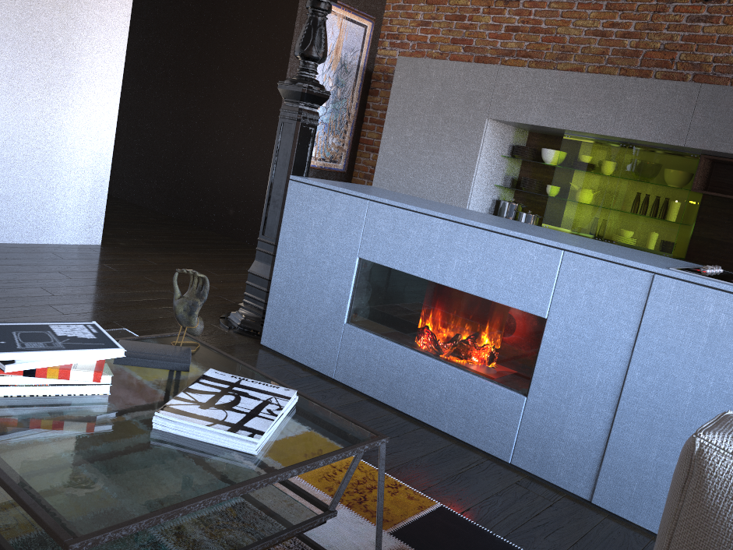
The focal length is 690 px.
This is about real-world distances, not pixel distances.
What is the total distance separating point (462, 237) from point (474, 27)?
3.92 meters

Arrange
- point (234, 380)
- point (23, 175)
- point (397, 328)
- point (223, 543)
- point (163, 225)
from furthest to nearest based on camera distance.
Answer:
1. point (163, 225)
2. point (23, 175)
3. point (397, 328)
4. point (234, 380)
5. point (223, 543)

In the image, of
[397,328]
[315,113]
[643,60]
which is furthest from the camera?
[643,60]

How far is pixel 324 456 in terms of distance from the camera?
1392 mm

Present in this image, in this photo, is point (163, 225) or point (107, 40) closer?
point (107, 40)

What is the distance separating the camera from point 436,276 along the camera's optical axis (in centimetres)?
272

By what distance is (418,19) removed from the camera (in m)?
6.33

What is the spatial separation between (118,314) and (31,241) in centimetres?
154

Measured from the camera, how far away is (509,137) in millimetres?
5453

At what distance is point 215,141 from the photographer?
21.1ft

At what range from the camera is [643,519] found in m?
2.25

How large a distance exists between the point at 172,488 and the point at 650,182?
4353mm

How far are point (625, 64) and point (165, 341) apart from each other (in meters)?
4.50

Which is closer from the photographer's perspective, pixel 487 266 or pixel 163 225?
pixel 487 266

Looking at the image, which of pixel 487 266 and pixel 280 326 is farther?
pixel 280 326

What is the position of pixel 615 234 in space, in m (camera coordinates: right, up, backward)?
(1.76, 0.28, -4.90)

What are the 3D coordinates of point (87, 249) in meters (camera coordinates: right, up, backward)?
(-1.90, 0.17, -4.67)

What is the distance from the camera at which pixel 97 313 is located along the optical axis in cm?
335

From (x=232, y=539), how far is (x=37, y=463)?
0.45 meters

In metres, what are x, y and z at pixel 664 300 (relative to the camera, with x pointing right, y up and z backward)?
(0.94, -0.08, -2.19)

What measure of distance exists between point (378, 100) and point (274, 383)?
5.27 meters

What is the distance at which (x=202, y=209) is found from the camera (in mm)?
6557

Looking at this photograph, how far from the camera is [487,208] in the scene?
18.0 feet
